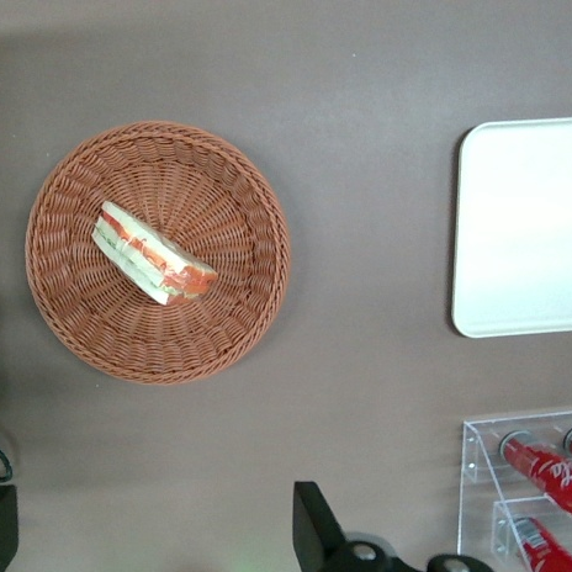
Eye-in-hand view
Assuming x increases rightward, does the round reddish-brown wicker basket at x=74, y=308 have a larger x-coordinate than the image's centre pixel? Format: JSON
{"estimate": "no"}
Which half, bottom or top, does the sandwich at x=153, y=254 occupy after the frame is given a three-quarter turn anticlockwise? Format: JSON
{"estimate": "top"}
If you resized a life-size image of the round reddish-brown wicker basket at x=74, y=308 to match the actual dimensions of the sandwich at x=153, y=254, would you be shrinking it? Format: JSON
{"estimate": "yes"}
A tally swapped the sizes of the two items. Which item, the round reddish-brown wicker basket at x=74, y=308 or the sandwich at x=153, y=254, did it record as the small one? Format: JSON
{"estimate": "the round reddish-brown wicker basket"}
